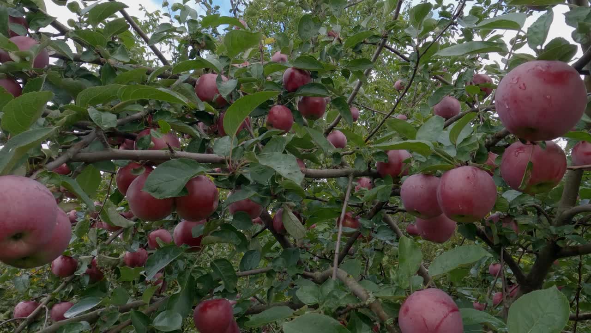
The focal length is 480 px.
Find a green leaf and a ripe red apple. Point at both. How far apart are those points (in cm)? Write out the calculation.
Green leaf: pixel (473, 48), depth ≈ 45.6 cm
Ripe red apple: pixel (540, 99), depth ≈ 41.4 cm
Gap in the image plane ≈ 6.9 cm
Depth gap = 45.6 - 41.4 = 4.2 cm
Total distance = sqrt(gap in the image plane^2 + depth gap^2) = sqrt(6.9^2 + 4.2^2) = 8.1 cm
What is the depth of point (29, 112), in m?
0.403
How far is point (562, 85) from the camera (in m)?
0.411
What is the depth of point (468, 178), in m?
0.486
